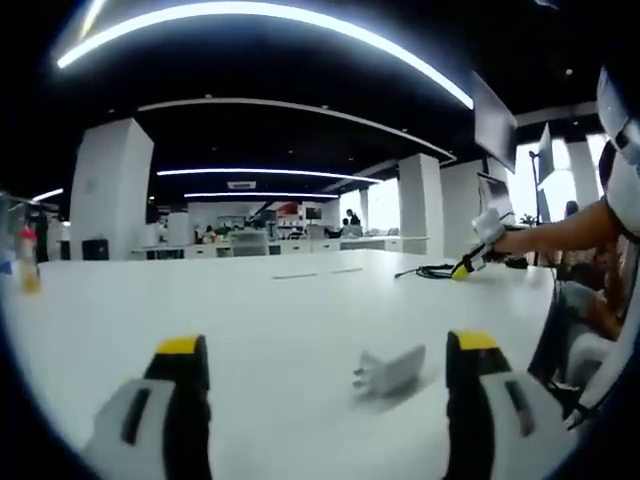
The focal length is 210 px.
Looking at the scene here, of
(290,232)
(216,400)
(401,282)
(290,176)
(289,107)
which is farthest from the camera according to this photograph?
(290,232)

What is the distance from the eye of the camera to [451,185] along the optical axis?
4615mm

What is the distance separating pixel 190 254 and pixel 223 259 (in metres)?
1.52

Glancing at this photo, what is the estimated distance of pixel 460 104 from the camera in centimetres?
234.3

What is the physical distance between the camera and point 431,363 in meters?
0.16

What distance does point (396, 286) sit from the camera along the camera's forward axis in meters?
0.46

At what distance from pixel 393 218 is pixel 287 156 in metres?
3.27

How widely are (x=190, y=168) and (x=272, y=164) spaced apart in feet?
6.96

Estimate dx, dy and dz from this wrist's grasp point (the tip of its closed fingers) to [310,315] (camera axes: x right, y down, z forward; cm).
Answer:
(-1.8, 7.0, 19.1)

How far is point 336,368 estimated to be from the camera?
0.573 ft

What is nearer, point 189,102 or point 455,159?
point 189,102

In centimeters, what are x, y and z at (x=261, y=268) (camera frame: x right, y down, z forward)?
(-23.2, 11.1, 75.5)

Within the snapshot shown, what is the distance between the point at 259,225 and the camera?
19.779 feet

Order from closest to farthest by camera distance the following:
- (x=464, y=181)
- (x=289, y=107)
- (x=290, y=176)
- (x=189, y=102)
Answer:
(x=189, y=102) < (x=289, y=107) < (x=464, y=181) < (x=290, y=176)

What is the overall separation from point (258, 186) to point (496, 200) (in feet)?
19.36

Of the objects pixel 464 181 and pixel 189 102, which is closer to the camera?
pixel 189 102

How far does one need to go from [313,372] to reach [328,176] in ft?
19.26

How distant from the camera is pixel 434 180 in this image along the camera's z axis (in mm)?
4256

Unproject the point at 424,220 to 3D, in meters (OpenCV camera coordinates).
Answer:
(2.164, -0.389, 4.150)

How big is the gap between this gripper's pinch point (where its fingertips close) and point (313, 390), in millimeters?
79

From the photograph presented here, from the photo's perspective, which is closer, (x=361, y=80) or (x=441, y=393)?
(x=441, y=393)

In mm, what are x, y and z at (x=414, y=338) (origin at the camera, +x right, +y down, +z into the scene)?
(111, 122, 219)

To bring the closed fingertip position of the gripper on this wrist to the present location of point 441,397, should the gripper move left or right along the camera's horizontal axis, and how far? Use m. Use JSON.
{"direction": "right", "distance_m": 0.095}

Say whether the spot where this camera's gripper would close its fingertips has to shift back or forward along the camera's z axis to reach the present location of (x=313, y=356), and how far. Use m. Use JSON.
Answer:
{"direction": "forward", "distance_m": 0.073}

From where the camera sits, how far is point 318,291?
1.482ft

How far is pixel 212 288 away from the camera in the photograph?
1.484ft

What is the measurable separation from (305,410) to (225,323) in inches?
7.96
